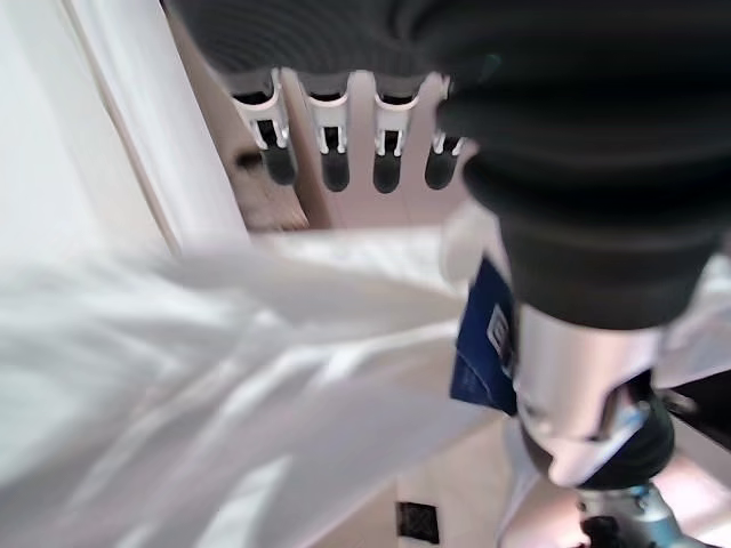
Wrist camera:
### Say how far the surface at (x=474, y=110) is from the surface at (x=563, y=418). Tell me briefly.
Best guess: 12.5cm.

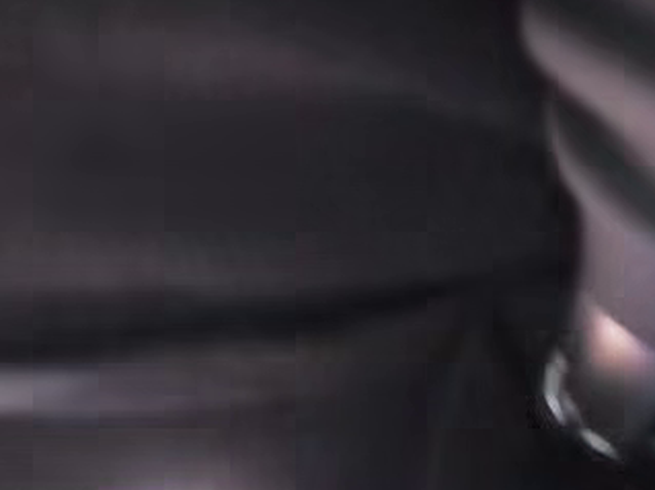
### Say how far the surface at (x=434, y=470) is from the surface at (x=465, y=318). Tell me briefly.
Best guess: 3.0cm.

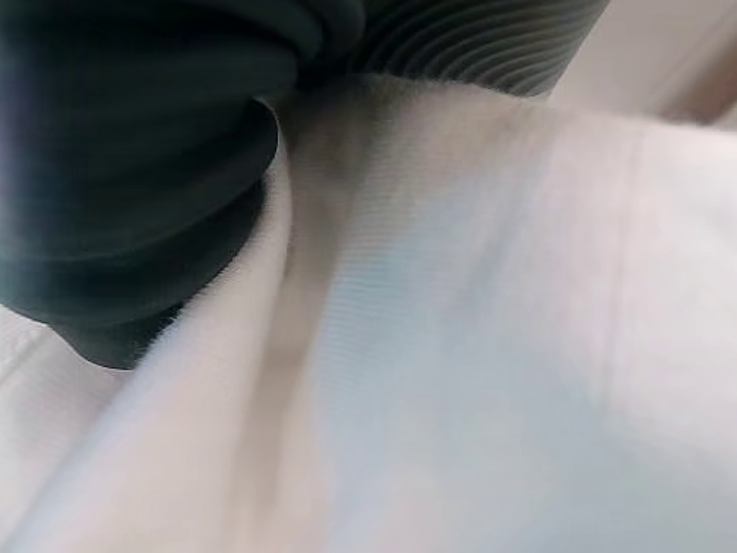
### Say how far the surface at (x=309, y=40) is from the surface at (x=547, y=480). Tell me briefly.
Best guess: 6.8cm.

